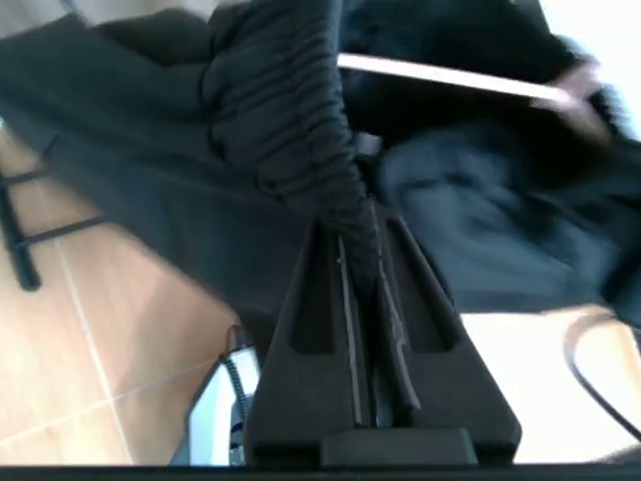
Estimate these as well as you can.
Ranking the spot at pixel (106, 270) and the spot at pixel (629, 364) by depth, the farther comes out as the spot at pixel (629, 364).
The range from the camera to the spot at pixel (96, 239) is 1.209 metres.
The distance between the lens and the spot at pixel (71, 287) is 1.183 metres.
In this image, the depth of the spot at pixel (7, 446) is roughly 1.098 metres.
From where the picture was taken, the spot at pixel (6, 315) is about 1.143 metres away.
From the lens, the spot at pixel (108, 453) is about 1.131 metres away.
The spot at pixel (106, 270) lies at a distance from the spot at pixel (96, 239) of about 0.089 metres.
